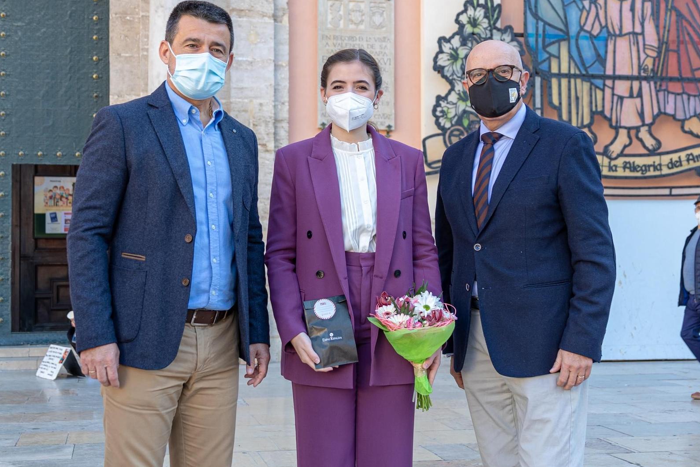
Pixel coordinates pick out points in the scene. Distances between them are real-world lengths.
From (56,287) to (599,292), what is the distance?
9.02m

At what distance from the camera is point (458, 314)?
3.33 metres

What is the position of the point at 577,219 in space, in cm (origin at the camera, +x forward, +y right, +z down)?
(307, 82, -5)

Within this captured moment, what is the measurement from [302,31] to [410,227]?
7.16 metres

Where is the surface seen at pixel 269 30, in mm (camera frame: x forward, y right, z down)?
(9588, -902, -2286)

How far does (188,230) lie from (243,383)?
19.8ft

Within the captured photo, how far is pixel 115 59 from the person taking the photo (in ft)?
31.3

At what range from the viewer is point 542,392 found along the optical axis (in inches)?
122

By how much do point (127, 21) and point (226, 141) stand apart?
7.07 m

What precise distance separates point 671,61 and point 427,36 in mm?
3265

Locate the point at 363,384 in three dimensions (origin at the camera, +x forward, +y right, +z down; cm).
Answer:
(306, 5, 54)

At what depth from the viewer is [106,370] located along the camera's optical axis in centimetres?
281

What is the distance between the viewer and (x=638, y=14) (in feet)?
35.2

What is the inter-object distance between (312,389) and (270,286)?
16.6 inches

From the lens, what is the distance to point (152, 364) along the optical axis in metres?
2.86

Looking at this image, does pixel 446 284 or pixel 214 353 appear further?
pixel 446 284

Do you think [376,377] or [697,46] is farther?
[697,46]

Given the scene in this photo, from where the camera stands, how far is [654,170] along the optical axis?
35.4 ft

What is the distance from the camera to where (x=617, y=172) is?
422 inches

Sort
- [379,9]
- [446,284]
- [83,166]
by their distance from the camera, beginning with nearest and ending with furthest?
[83,166]
[446,284]
[379,9]

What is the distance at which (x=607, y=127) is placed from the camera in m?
10.7

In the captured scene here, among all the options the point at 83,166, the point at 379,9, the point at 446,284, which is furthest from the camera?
the point at 379,9
